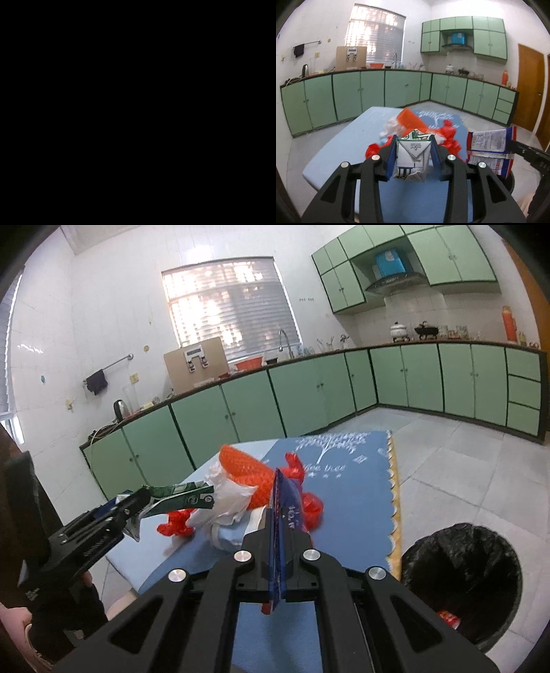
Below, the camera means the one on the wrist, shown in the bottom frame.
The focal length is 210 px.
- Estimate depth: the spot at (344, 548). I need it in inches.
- about 9.7 in
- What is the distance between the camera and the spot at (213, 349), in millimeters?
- about 1695 mm
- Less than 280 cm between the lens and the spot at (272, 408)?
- yes
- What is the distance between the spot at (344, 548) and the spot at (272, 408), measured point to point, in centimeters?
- about 172.0 cm
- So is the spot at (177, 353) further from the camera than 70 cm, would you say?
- yes
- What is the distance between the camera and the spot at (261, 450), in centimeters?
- about 63.7 cm
